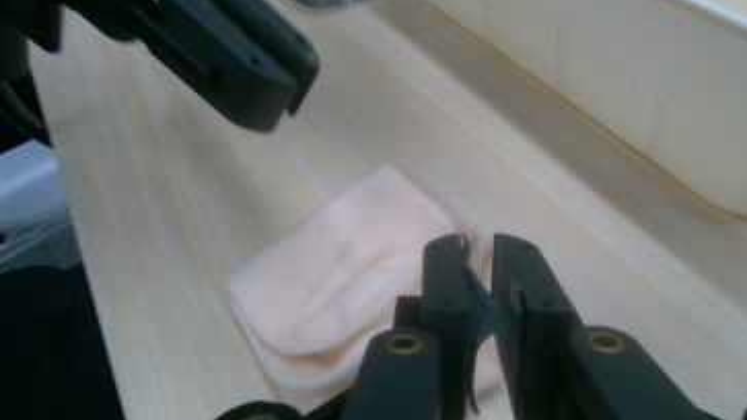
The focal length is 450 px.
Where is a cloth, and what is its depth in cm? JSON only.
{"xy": [315, 289], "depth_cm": 18.7}
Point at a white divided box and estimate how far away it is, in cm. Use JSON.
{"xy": [723, 79], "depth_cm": 13.7}
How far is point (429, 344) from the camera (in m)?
0.061
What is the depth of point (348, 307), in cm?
18.1
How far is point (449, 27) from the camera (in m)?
0.278
